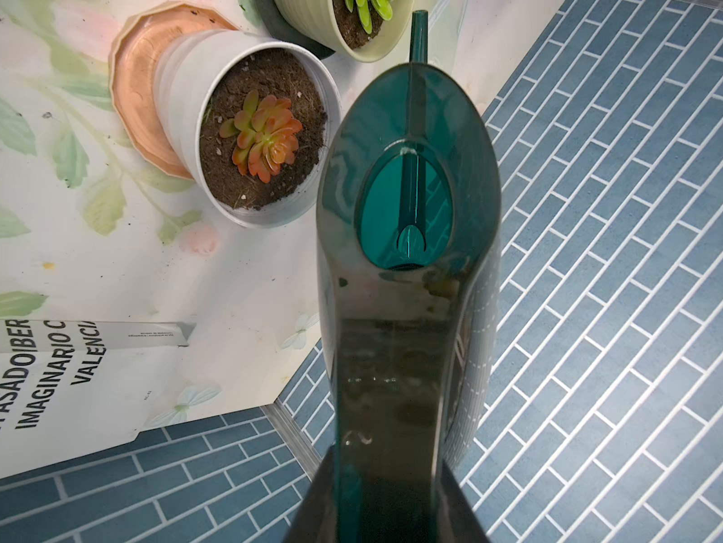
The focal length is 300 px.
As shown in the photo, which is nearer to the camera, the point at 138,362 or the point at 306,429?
the point at 138,362

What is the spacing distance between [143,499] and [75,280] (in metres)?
0.334

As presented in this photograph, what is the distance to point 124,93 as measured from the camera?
26.0 centimetres

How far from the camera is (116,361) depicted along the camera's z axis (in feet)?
1.123

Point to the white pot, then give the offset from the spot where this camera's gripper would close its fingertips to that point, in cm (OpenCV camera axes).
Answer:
(181,94), offset (-12.3, -16.2, 11.6)

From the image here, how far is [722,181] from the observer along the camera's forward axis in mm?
512

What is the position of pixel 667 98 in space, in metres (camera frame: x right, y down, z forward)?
(0.594, -0.312, 0.571)

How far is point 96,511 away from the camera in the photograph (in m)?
0.406

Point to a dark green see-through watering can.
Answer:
(406, 188)

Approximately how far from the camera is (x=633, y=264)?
1.769ft

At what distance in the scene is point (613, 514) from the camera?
478mm

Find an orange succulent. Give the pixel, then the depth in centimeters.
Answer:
(265, 134), 24.2 centimeters

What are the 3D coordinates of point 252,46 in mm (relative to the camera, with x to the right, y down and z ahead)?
(-66, -128, 194)

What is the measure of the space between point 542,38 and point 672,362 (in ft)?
2.245

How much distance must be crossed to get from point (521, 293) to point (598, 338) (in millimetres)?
148

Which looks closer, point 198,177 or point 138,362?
point 198,177

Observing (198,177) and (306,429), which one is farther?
(306,429)

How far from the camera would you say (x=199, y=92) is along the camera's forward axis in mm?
196

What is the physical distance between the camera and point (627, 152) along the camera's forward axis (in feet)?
1.904

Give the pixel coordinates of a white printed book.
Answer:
(30, 376)

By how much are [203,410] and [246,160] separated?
50.7 cm
